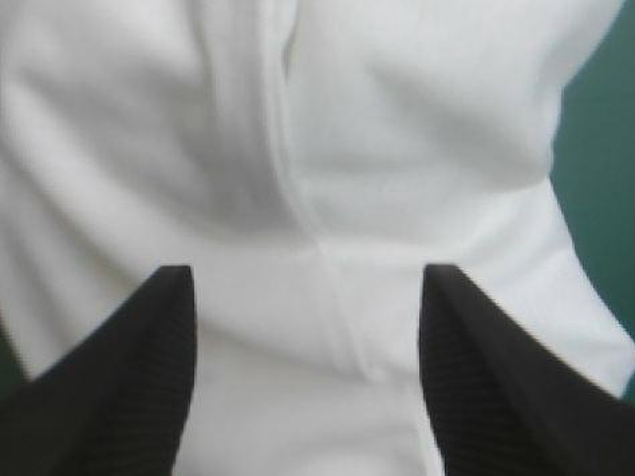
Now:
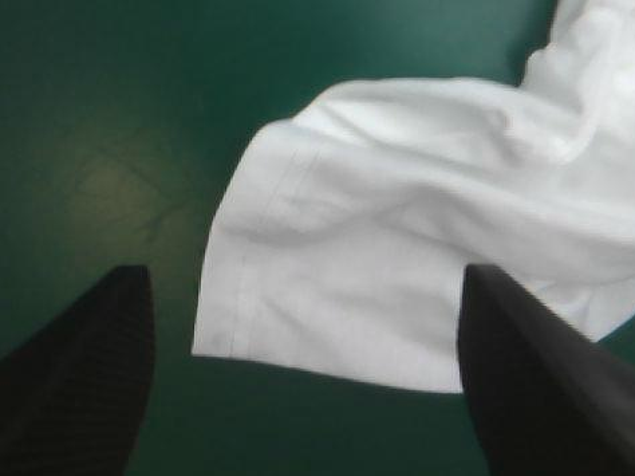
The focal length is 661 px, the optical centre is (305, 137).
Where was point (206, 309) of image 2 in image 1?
out of view
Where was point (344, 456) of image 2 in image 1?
out of view
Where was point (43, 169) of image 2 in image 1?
out of view
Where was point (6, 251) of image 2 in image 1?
out of view
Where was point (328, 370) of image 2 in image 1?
out of view
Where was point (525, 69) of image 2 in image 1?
out of view
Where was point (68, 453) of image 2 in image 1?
on the gripper
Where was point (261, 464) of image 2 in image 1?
out of view
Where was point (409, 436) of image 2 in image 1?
out of view
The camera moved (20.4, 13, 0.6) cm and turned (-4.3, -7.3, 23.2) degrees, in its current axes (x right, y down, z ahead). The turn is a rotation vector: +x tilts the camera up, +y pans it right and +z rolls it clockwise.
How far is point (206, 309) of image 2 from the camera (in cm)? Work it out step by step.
In image 1: out of view, so can't triangulate
Estimated depth ≈ 23.2 cm
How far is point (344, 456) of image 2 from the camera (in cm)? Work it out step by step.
In image 1: out of view, so can't triangulate
Estimated depth ≈ 24.3 cm
